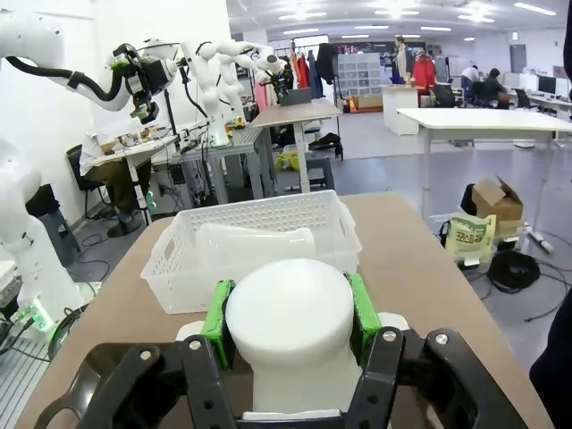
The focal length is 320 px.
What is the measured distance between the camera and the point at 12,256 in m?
0.536

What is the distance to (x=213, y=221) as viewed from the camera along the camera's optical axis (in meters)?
0.574

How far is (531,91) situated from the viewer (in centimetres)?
484.2

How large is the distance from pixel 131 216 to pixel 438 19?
21.846 ft

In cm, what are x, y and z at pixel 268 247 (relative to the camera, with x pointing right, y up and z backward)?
(-2.6, -3.5, -46.0)

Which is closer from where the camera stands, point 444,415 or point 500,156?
point 444,415

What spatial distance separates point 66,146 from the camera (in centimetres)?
322.5

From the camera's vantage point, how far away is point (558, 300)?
4.377 feet

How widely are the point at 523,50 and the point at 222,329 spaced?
7748 mm

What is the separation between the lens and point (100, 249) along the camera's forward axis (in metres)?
2.696

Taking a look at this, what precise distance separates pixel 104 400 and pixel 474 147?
5094mm

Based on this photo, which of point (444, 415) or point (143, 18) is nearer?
point (444, 415)

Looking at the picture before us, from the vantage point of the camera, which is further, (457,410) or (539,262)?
(539,262)

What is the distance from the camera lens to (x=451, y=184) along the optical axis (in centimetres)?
299.6

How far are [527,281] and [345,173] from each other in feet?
7.893

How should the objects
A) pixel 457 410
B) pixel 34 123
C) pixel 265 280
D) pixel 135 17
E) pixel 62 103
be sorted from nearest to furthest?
pixel 457 410 → pixel 265 280 → pixel 34 123 → pixel 62 103 → pixel 135 17

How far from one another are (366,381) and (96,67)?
4.949 meters

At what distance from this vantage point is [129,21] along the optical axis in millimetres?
3494

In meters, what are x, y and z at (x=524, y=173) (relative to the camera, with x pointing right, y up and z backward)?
(2.767, 0.566, -3.025)

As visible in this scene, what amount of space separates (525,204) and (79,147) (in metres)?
4.888

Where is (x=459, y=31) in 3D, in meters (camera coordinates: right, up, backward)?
(3.722, 4.105, -5.388)

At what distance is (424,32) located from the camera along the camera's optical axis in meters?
5.544

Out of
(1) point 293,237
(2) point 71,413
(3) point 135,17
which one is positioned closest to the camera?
(2) point 71,413
